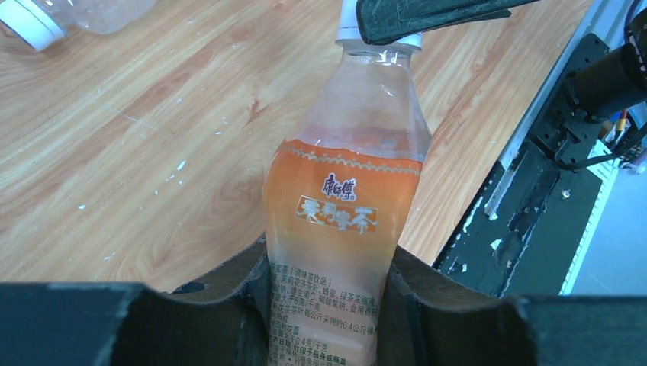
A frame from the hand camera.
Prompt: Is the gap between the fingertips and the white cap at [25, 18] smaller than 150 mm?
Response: no

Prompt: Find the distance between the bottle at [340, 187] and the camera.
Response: 98 mm

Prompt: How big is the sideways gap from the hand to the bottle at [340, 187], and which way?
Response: right: 5 mm

